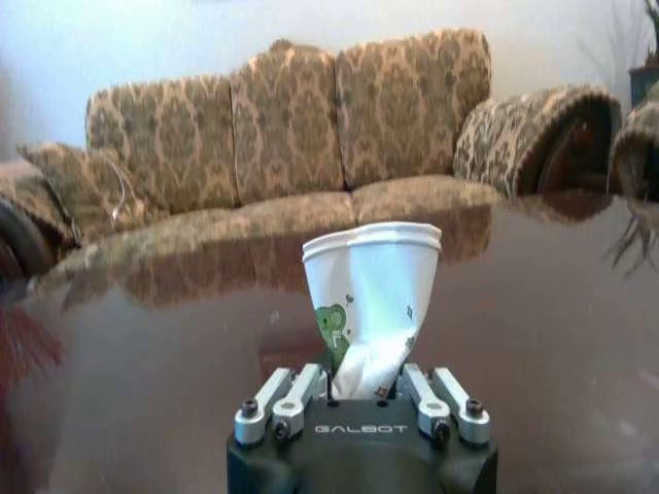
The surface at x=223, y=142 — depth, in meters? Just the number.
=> 1.648
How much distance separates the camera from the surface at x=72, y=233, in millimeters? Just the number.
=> 1235
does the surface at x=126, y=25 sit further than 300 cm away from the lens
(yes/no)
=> no
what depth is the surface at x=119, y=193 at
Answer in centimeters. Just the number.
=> 142.2
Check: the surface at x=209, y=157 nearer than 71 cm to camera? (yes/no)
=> no
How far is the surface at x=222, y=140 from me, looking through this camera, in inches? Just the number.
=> 64.9
